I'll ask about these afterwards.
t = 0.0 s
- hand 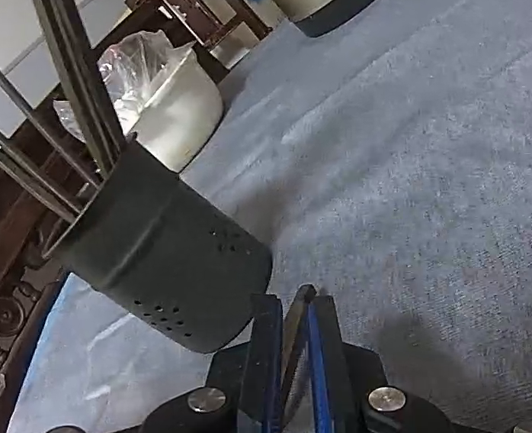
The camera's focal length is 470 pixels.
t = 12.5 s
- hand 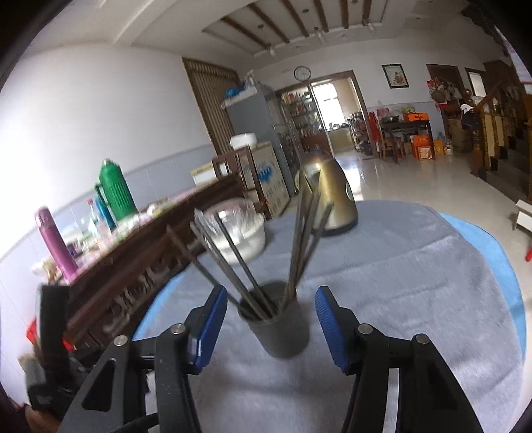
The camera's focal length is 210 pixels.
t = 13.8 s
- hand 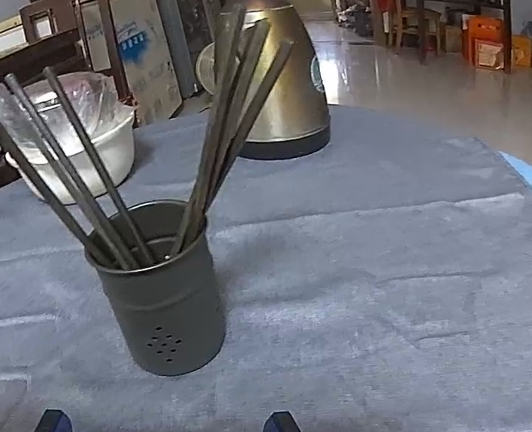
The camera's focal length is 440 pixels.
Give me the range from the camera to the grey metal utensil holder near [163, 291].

25.5 cm.

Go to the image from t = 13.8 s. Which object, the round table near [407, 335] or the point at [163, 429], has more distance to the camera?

The round table near [407, 335].

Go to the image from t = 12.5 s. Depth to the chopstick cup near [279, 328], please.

22.8 cm.

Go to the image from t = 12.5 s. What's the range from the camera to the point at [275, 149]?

275.6 cm.

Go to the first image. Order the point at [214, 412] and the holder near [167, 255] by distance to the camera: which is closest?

The point at [214, 412].

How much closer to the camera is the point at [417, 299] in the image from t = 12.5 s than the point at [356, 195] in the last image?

23.1 cm.

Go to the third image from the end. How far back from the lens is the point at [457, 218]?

17.4 cm.

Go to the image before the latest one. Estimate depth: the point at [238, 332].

34.7 cm.

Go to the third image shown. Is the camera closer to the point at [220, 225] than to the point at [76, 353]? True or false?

False.

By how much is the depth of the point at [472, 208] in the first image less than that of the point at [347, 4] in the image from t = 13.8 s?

442.0 cm.

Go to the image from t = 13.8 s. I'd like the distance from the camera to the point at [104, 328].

34.2 cm.

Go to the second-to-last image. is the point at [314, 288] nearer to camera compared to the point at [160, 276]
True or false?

True.

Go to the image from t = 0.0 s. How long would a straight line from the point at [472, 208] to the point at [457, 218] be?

0.7 cm.

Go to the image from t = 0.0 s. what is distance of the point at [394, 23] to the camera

34.7 cm.

